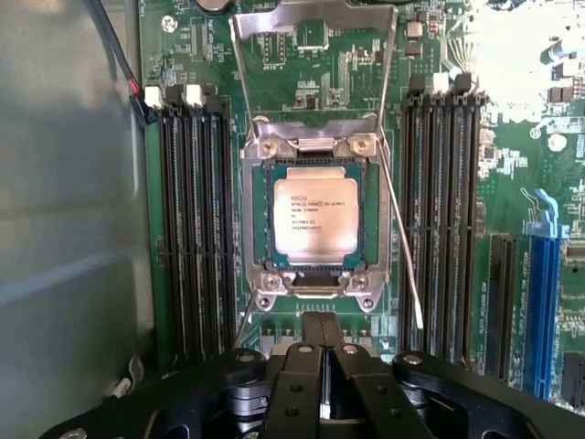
The estimated depth of the cpu at <316, 216> from the camera is 0.184 meters.
From where the picture was taken, the green motherboard at <512, 165> is about 0.183 meters away.
By my estimate, point <515, 376> is 0.195 meters from the camera.
Of point <376, 95> and point <91, 126>, the one in front from the camera's view is point <91, 126>.
The distance from the camera to point <478, 302> is 0.192 meters.
The real-world distance between the cpu at <316, 216> and the green motherboard at <512, 165> is approximately 0.104 meters.
Measured in 3D, the distance from point <30, 348> to point <515, 376> is 0.228 meters.
